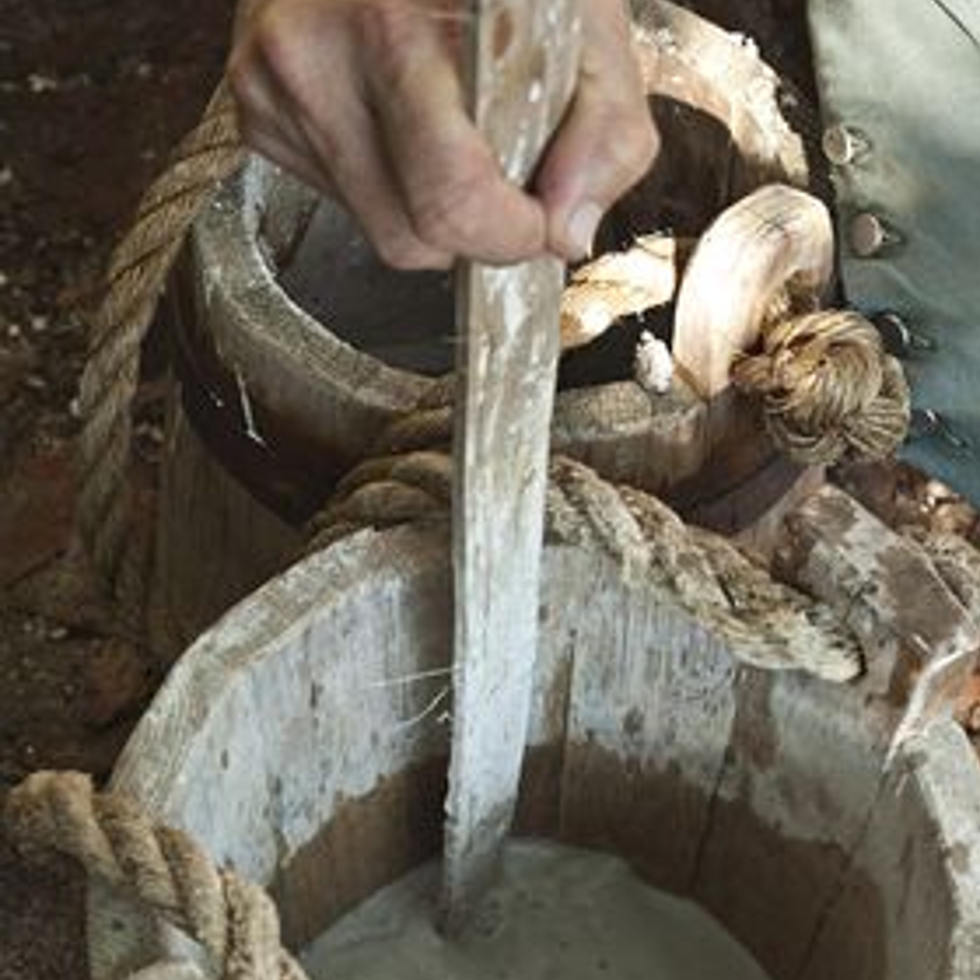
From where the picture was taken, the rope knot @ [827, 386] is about 4.0 feet away.
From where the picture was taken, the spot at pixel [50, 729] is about 4.9 feet away.
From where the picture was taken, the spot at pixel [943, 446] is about 4.8 feet away.
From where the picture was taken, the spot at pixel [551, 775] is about 4.4 feet away.
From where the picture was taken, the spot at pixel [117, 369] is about 4.3 feet away.
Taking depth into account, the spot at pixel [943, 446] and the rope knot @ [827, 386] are 0.8 feet apart.
